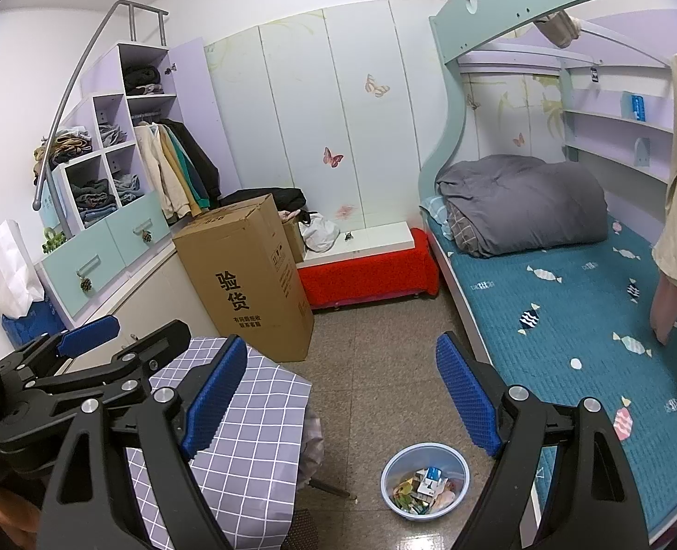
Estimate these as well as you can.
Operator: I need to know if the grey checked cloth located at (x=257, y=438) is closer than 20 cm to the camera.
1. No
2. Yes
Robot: 1.
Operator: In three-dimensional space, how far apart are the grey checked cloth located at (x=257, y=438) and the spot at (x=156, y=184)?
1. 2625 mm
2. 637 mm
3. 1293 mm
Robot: 3.
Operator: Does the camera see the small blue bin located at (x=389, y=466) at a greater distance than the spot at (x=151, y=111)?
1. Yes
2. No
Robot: 2.
